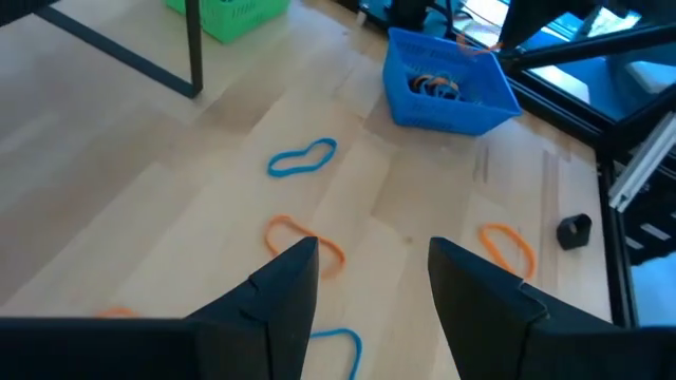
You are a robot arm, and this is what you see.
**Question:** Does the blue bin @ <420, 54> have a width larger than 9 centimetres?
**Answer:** yes

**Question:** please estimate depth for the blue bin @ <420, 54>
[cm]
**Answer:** 43.5 centimetres

